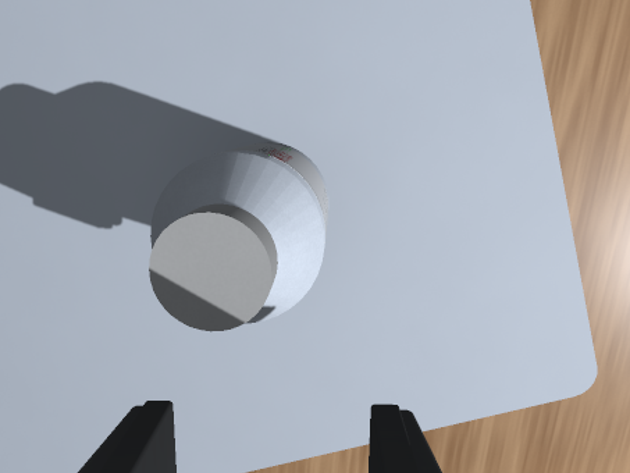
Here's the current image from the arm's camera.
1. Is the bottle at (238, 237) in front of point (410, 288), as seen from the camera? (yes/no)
Yes
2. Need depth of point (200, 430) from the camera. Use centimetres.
Around 26.3cm
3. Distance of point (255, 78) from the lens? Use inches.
Around 8.9in
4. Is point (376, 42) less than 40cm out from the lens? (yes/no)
Yes
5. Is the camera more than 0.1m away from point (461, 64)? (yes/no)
Yes
